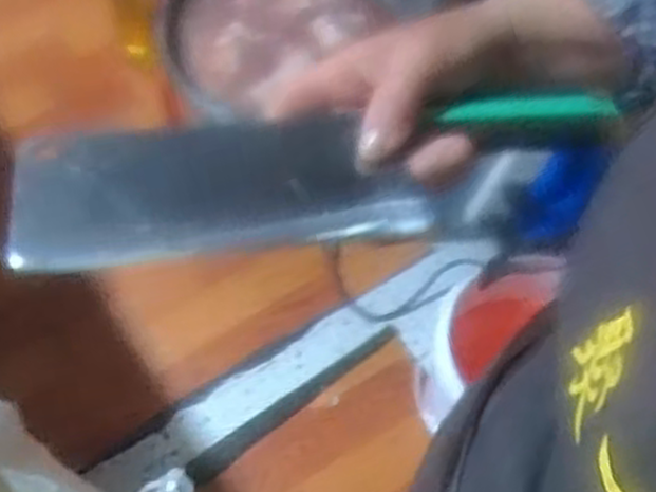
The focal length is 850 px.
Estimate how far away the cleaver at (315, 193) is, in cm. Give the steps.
Opposite edges: (12, 181), (614, 127)
Actual size ≈ 26.8 cm
Apparent size = √((614 - 12)² + (181 - 127)²) = 604 px
Depth = focal length · actual size / apparent size = 850 · 26.8 / 604 = 37.7 cm
